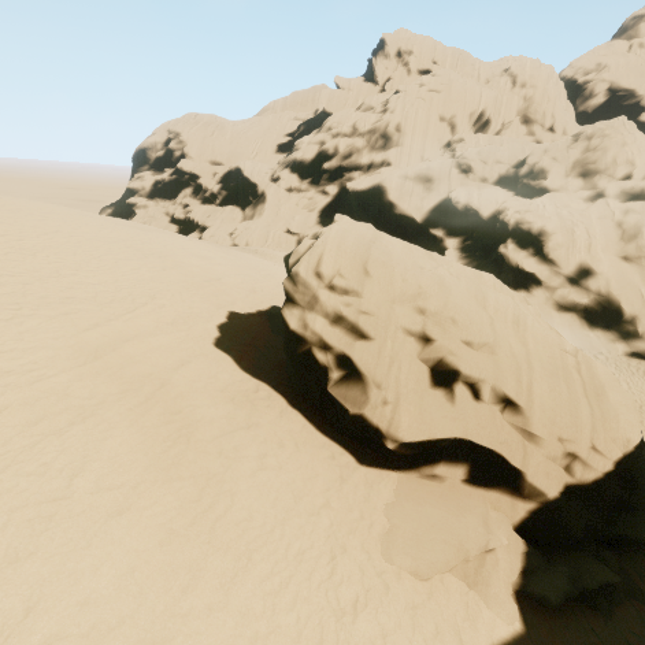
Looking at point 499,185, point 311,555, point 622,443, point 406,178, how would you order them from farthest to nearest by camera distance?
point 406,178
point 499,185
point 622,443
point 311,555

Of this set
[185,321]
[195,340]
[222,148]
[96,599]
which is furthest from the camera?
[222,148]

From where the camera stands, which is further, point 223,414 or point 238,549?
point 223,414

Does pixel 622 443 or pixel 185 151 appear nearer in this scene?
pixel 622 443

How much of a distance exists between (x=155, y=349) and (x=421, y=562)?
24.5 feet

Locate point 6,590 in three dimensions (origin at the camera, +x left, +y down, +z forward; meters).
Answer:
(3.47, 2.94, 4.50)

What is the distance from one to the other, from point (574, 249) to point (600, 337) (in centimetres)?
642

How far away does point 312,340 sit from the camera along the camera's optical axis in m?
10.3

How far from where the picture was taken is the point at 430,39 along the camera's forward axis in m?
60.3

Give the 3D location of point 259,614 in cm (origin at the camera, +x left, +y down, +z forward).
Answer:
(82, 377, 534)

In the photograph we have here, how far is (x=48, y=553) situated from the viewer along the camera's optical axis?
501 centimetres

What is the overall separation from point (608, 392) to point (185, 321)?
1093cm

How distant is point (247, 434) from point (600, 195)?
104 ft

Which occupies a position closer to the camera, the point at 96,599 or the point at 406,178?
the point at 96,599

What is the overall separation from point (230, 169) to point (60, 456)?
54187mm

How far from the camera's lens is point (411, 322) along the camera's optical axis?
973 cm

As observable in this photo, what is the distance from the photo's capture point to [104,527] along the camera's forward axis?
5.59m

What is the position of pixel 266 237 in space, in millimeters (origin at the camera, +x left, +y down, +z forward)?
(5755, -8462, 45206)

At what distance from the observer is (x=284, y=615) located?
17.9ft

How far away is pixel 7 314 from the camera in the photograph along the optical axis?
9.46m

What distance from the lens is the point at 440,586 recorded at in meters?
6.80

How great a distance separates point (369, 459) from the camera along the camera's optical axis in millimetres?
9531

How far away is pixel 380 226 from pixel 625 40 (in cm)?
5886
